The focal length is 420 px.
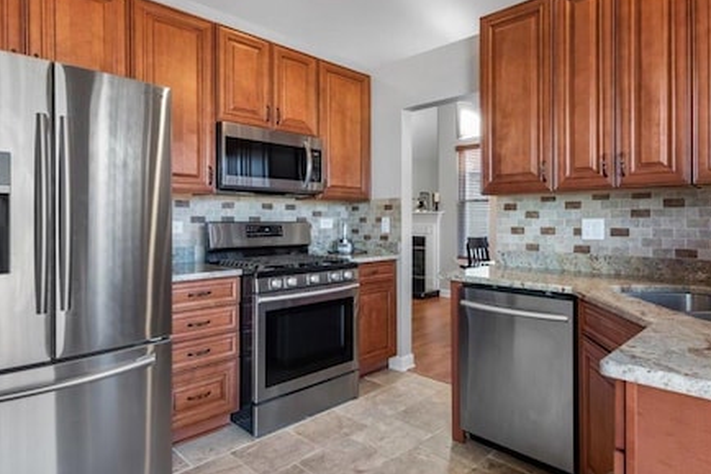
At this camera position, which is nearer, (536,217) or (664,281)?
(664,281)

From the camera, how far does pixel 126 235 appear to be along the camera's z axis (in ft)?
6.30

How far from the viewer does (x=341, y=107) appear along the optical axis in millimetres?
3501

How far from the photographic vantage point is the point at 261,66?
9.87 feet

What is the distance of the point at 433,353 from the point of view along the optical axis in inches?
155

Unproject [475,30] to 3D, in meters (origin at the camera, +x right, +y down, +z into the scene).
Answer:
(0.85, -1.43, 2.78)

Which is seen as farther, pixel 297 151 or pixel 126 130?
pixel 297 151

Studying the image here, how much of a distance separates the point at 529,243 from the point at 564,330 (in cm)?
81

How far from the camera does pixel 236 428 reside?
267cm

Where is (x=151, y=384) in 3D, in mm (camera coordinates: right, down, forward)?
(-884, 650, 2022)

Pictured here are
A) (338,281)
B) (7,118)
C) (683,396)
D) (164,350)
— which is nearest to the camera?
(683,396)

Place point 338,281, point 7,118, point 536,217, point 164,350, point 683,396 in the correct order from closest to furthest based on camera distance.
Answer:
point 683,396 < point 7,118 < point 164,350 < point 536,217 < point 338,281

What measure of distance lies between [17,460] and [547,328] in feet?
6.97

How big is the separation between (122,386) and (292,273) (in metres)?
1.03

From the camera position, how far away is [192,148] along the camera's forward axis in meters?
2.72

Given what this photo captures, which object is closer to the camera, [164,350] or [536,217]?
[164,350]

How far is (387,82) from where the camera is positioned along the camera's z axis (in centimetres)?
355

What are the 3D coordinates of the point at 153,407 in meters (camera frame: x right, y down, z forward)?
(-0.88, 0.75, 2.03)

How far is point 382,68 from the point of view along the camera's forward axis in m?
3.57

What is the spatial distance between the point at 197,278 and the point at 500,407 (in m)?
1.75

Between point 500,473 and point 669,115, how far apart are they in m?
1.84

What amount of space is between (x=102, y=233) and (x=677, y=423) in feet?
6.63

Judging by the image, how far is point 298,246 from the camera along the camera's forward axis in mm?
3518
